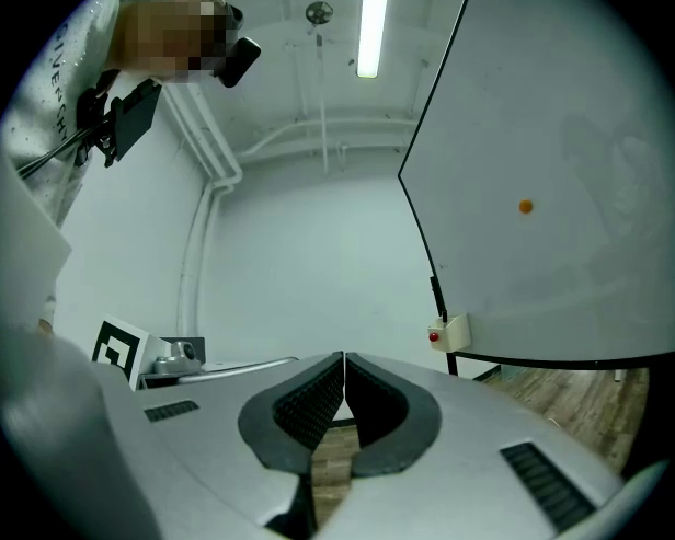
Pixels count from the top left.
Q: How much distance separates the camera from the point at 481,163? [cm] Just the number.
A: 35.3
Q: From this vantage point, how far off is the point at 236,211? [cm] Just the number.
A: 218.8
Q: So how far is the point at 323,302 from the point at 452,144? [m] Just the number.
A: 1.691
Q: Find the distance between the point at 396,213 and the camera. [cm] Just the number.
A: 214.0
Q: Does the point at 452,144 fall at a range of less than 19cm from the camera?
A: No.
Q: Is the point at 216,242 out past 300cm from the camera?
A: No.
